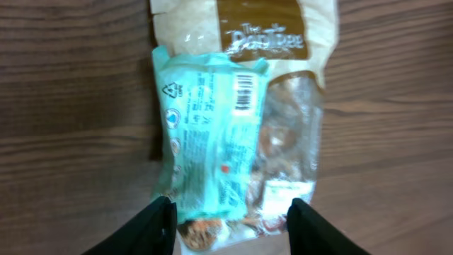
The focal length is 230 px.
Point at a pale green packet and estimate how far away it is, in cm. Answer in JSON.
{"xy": [211, 91], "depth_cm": 14.4}
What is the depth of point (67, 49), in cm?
16.4
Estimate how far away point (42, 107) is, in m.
0.170
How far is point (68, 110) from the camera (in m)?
0.175
